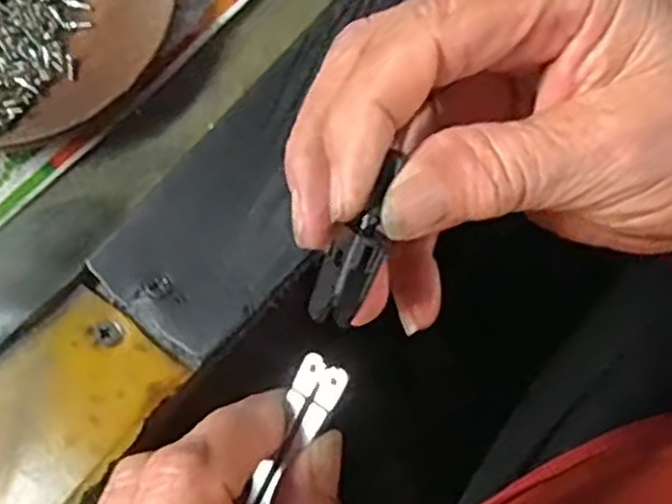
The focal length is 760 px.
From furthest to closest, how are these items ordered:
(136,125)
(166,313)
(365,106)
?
(136,125)
(166,313)
(365,106)

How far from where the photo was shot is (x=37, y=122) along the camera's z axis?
0.768 ft

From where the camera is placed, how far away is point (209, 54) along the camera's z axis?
0.262 m

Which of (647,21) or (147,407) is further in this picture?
(147,407)

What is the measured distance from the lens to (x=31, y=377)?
218 millimetres

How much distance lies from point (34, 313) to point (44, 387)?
2.2cm

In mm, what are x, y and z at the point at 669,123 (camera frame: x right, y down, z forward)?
(70, -27, 173)

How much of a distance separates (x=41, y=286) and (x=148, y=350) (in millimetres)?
38

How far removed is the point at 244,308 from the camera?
0.227 m

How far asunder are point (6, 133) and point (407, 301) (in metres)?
0.135

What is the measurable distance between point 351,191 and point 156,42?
11.6cm

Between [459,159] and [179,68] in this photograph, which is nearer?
[459,159]

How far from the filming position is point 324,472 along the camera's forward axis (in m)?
0.172

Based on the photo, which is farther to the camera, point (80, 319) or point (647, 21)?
point (80, 319)

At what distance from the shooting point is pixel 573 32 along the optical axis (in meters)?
0.173

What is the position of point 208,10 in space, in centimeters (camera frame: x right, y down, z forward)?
(-4.5, -8.4, 26.6)

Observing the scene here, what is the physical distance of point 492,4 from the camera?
6.42 inches

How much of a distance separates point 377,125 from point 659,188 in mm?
64

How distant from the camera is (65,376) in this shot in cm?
22.0

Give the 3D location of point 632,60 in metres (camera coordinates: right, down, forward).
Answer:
(0.063, -0.041, 0.174)

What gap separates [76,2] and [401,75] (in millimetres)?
149

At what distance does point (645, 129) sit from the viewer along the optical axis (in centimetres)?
17.2

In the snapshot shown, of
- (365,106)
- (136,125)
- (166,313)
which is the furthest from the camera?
(136,125)
